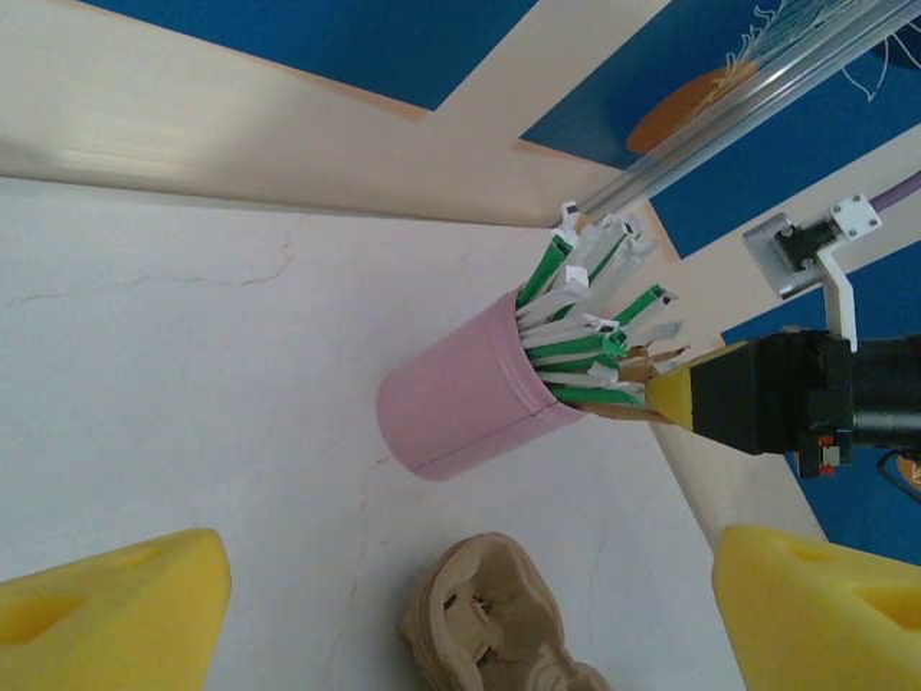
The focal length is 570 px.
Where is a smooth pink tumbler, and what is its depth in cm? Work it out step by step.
Pixel: (468, 402)
Endpoints: (437, 342), (498, 453)
Size in pixels = sqrt((498 - 437)^2 + (453 - 342)^2) = 127 px
Physical size ≈ 9.5 cm
Depth = focal length * physical size / size in pixels = 570 * 9.5 / 127 = 42.6 cm
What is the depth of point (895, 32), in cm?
59.9
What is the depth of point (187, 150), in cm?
40.9
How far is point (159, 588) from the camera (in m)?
0.075
